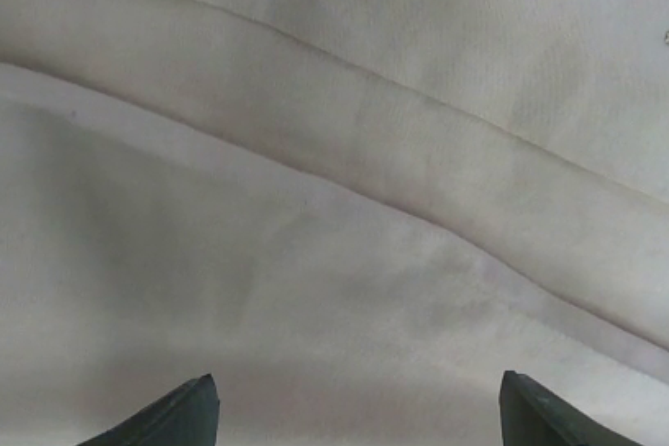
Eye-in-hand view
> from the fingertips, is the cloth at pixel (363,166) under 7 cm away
Yes
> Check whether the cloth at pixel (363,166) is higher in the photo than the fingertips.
Yes
